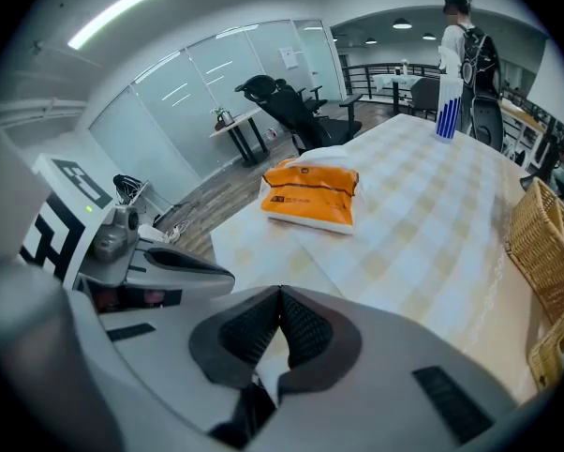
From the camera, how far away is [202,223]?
175.5 centimetres

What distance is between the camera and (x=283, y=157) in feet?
6.72

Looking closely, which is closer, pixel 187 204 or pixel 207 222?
pixel 207 222

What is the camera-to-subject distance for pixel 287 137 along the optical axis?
8.294 ft

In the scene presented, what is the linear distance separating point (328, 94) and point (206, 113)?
9.893 feet

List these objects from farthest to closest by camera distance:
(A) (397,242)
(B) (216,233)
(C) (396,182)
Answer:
(B) (216,233) → (C) (396,182) → (A) (397,242)

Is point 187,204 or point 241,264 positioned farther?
point 187,204

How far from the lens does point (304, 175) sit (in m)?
0.20

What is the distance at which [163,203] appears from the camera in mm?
2404

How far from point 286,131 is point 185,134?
204.6 centimetres

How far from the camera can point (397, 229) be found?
6.85 inches

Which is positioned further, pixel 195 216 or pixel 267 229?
pixel 195 216

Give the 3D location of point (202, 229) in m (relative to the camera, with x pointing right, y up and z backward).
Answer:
(-1.011, -0.050, -1.679)

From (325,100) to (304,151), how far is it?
6.150 feet

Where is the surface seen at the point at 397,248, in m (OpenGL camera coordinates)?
(0.156, -0.033, -0.160)

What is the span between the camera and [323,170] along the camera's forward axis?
0.18m

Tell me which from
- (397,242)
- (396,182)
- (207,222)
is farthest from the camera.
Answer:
(207,222)

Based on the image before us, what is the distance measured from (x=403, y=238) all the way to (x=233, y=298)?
0.22 m

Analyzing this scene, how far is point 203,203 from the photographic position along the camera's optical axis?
2.09 metres

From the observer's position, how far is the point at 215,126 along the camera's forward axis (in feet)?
5.86

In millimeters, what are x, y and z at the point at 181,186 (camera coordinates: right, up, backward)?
(-2034, 780, -2441)

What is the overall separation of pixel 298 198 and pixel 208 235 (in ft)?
5.30

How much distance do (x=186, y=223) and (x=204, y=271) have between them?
226.1 centimetres
